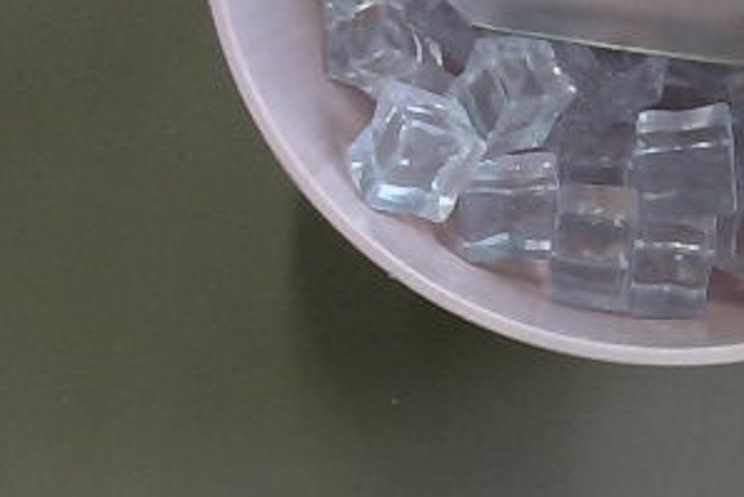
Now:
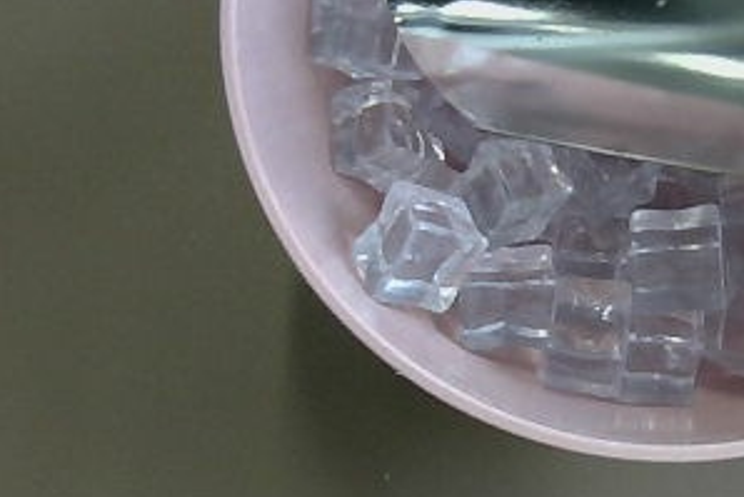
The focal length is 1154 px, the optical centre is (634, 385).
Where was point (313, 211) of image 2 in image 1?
[305, 118]
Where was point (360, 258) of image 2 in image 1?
[354, 166]
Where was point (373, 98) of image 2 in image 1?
[366, 1]
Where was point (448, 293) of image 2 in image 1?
[447, 201]
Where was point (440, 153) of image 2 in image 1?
[438, 57]
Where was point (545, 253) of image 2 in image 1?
[548, 160]
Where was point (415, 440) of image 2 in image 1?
[423, 364]
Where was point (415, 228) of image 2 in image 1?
[408, 128]
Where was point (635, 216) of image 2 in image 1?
[642, 117]
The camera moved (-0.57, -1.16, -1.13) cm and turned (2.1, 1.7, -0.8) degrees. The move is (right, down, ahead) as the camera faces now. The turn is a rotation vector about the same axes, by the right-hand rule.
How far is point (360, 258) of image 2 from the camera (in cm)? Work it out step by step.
Same point in image 1: (354, 166)
Lens distortion: small
Without the rotation = (354, 166) rotated by (-2.1, -1.7, 0.8) degrees = (322, 204)
Parallax in y = 204 − 258 = -54 px
Pixels from centre = 204 − 385 = -181 px
Depth = (focal length × move down − pixels from centre × move ahead) / parallax = (1154 × (-1.16) − (-181) × (-1.13)) / (-54) = (-1338.64 − 204.53) / (-54) = -1543.17 / (-54) = 28.6 cm
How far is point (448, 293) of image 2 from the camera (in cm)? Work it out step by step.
Same point in image 1: (447, 201)
Lens distortion: small
Without the rotation = (447, 201) rotated by (-2.1, -1.7, 0.8) degrees = (415, 240)
Parallax in y = 240 − 293 = -53 px
Pixels from centre = 240 − 385 = -145 px
Depth = (focal length × move down − pixels from centre × move ahead) / parallax = (1154 × (-1.16) − (-145) × (-1.13)) / (-53) = (-1338.64 − 163.85) / (-53) = -1502.49 / (-53) = 28.3 cm
